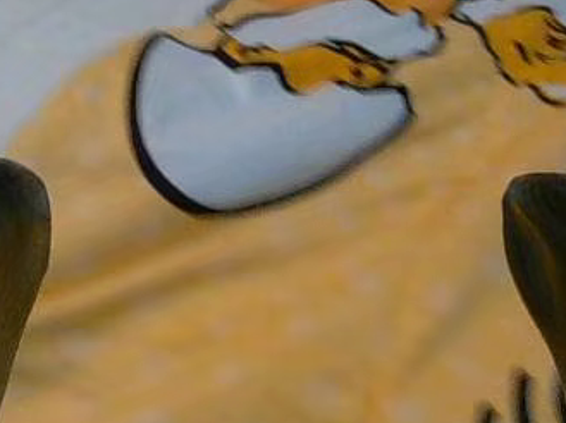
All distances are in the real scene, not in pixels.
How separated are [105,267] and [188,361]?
0.052 m

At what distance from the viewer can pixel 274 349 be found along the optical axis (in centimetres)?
24.0

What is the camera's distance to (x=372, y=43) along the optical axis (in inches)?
15.62

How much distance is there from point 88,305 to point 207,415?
61 millimetres

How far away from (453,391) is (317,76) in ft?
0.587

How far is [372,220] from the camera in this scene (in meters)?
0.284

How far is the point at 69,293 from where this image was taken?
0.255 m

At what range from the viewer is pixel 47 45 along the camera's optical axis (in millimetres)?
402

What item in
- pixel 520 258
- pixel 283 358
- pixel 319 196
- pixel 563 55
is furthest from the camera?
pixel 563 55

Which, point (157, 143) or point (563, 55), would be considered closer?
point (157, 143)

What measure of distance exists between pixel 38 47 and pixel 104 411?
0.253 metres

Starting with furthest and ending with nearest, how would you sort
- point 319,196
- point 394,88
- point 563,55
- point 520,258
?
point 563,55 → point 394,88 → point 319,196 → point 520,258

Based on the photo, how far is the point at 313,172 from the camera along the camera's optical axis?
0.989ft

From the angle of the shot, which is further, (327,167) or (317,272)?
(327,167)

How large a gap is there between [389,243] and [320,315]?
0.146 ft

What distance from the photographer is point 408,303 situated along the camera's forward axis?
0.254 m

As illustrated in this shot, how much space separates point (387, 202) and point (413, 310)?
56 millimetres

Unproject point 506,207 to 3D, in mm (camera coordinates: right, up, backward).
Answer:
(34, 1, -111)

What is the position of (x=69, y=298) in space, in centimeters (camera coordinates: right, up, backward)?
(-7.9, -3.2, -25.4)

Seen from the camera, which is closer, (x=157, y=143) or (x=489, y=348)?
(x=489, y=348)

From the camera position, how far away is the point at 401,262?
0.879ft

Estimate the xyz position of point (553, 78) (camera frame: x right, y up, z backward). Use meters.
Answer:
(0.145, 0.072, -0.382)

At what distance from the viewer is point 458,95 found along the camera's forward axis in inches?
13.97
